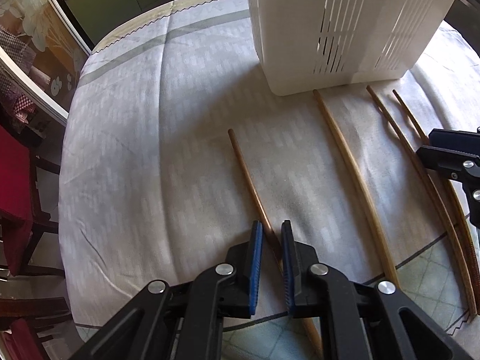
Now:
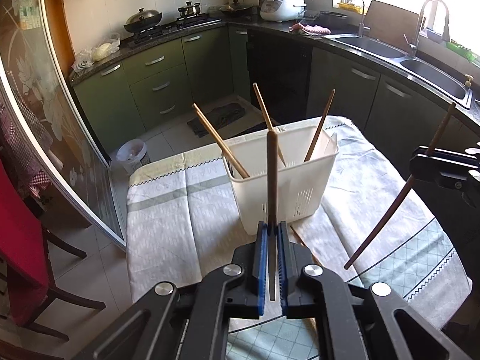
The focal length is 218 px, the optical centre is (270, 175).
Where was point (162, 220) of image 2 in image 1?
[116, 86]
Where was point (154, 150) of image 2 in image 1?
hidden
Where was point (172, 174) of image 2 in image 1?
[149, 24]
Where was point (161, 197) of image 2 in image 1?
[125, 55]
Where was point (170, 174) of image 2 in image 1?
[147, 24]
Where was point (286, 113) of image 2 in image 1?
hidden
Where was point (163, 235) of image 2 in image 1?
[111, 110]
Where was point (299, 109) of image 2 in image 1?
hidden
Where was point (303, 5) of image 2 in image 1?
out of view
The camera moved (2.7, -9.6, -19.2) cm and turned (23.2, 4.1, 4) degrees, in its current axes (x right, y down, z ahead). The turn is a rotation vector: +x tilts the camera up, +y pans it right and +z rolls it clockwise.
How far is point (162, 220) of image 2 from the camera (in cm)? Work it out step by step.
Same point in image 1: (116, 86)
Lens distortion: too large to triangulate
Depth ≈ 37.6 cm
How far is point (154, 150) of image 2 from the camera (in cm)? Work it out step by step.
Same point in image 1: hidden, so can't triangulate
Depth ≈ 155.8 cm
